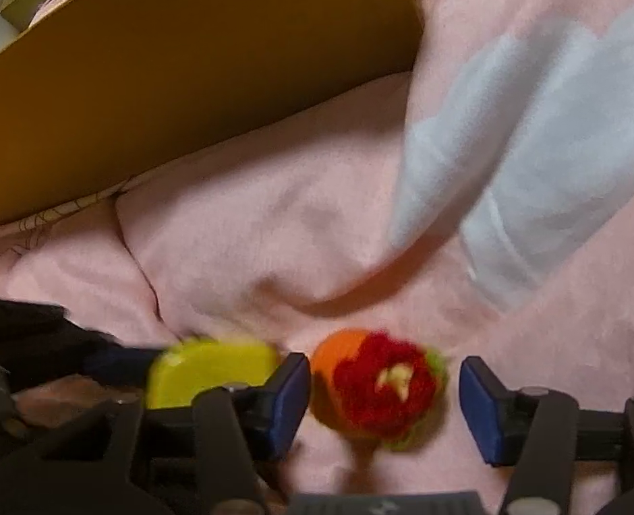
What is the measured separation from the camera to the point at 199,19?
0.173 meters

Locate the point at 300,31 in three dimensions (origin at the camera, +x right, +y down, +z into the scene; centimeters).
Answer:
(-0.9, -9.0, 18.8)

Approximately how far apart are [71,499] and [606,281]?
0.135 m

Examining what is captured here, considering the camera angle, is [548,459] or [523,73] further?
[523,73]

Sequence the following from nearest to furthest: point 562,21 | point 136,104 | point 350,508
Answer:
1. point 350,508
2. point 562,21
3. point 136,104

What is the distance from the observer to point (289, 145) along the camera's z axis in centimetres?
22.4

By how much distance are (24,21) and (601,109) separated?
0.407m

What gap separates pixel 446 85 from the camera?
166 millimetres

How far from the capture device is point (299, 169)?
8.46 inches

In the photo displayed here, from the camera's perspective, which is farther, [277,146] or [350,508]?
[277,146]

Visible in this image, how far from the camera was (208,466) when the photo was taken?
7.0 cm

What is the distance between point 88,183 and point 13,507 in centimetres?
25.0

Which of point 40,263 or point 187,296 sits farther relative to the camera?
point 40,263

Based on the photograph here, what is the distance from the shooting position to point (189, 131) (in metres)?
0.242

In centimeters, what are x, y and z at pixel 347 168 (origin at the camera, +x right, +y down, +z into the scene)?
(1.2, -3.7, 20.6)

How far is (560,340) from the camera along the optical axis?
0.446ft

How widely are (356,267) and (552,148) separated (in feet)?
0.284

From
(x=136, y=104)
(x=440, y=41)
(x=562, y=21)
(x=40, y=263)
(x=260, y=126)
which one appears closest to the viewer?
(x=562, y=21)

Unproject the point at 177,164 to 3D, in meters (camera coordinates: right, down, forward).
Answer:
(-0.074, -0.048, 0.258)

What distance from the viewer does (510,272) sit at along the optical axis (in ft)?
0.550

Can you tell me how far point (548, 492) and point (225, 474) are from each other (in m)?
0.046

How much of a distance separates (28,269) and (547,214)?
0.926ft

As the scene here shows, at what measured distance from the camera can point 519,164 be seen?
0.511ft
